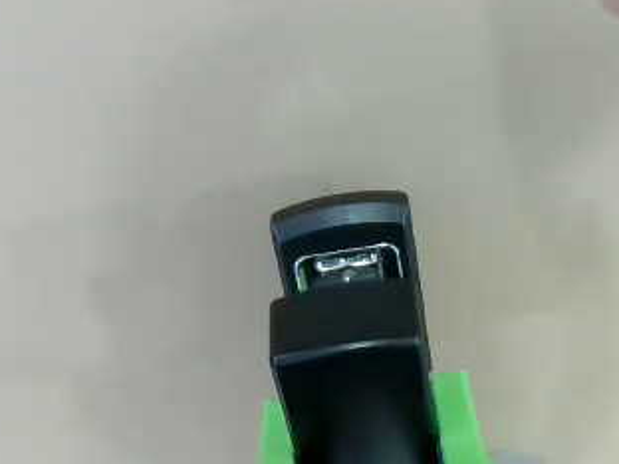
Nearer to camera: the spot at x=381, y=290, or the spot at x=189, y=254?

The spot at x=381, y=290.

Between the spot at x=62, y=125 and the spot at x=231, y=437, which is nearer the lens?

The spot at x=62, y=125.

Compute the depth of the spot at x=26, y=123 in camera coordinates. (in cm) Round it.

Approximately 18 cm.

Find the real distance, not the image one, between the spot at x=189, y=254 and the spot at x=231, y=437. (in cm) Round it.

Approximately 6 cm.

